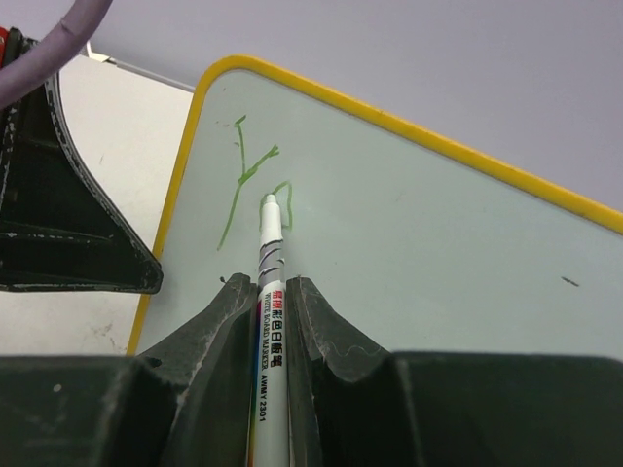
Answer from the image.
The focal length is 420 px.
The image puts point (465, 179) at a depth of 0.168 metres.
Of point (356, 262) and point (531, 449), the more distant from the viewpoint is point (356, 262).
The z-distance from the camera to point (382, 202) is 0.182 metres.
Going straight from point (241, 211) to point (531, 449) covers 0.186 metres.
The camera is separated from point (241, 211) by 0.207 metres.
